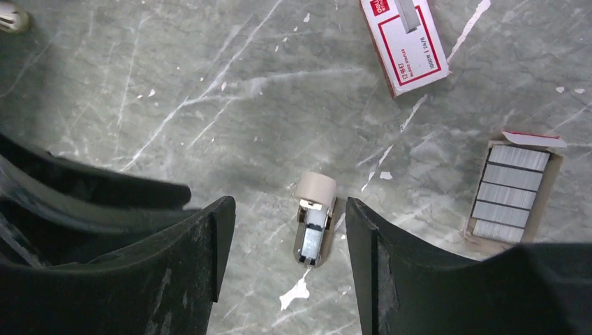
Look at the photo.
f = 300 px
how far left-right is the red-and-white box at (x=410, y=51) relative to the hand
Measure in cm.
right 7.5 cm

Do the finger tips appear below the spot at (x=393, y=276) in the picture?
no

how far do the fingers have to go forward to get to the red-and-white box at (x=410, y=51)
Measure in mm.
approximately 99 mm

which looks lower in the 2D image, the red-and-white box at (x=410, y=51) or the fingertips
the fingertips

